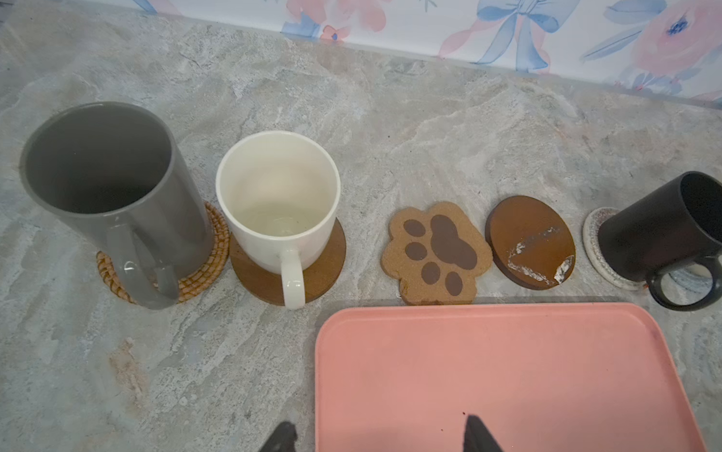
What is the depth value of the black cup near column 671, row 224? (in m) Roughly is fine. From where the picture was taken, the black cup near column 671, row 224 is about 0.31 meters away.
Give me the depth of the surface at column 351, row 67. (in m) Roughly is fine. The camera is separated from the surface at column 351, row 67 by 0.44 meters.
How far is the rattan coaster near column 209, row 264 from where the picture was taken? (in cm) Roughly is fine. The estimated depth of the rattan coaster near column 209, row 264 from the camera is 30 centimeters.
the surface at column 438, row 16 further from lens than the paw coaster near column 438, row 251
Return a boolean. true
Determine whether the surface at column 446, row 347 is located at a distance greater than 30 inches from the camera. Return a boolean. false
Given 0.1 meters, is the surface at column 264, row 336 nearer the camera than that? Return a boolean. false
